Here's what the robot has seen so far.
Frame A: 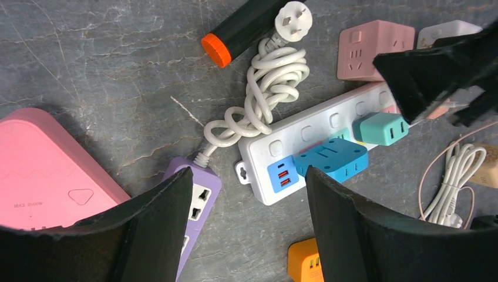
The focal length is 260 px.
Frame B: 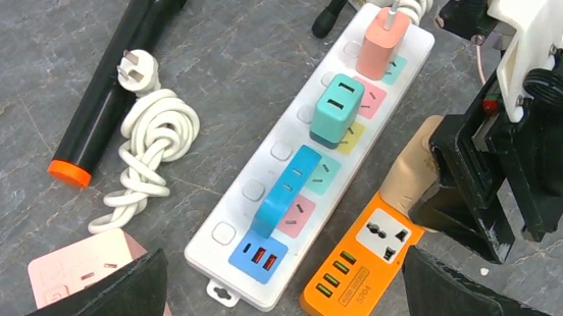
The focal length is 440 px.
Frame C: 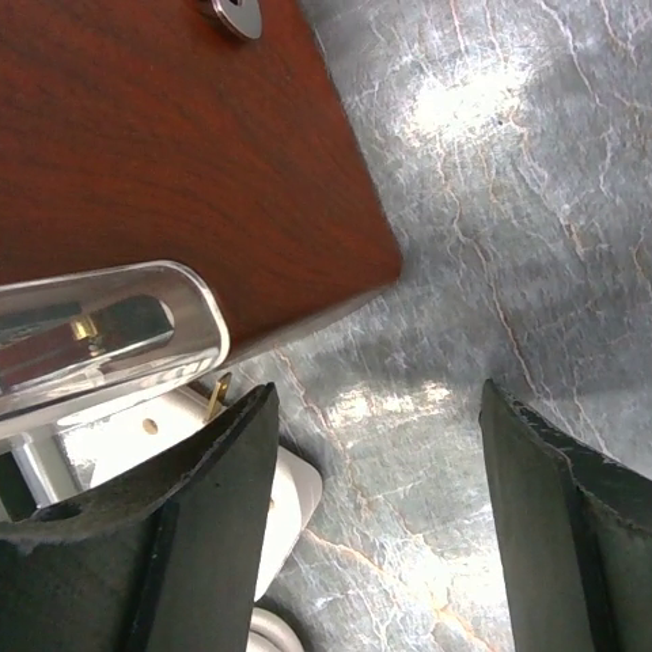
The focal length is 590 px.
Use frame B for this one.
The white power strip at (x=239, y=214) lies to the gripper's left.
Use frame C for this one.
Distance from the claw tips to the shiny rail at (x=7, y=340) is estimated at 9.6 cm.
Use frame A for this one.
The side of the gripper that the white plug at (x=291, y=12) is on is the right.
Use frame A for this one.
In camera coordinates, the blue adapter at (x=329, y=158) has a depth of 25.2 cm.
